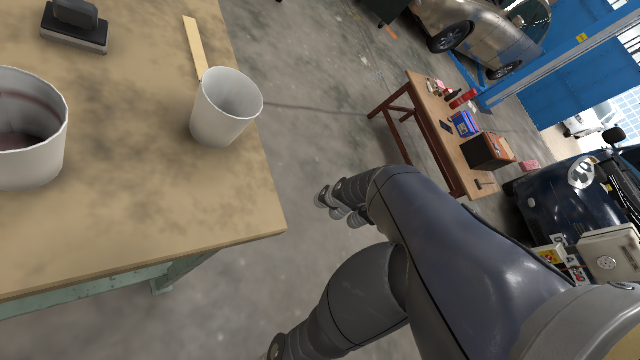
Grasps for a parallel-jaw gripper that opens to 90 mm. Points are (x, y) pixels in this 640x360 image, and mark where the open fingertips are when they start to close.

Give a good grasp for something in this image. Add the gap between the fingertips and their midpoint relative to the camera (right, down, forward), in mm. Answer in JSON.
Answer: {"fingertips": [[188, 103], [249, 133]], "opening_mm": 90, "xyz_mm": [-142, -86, 398]}

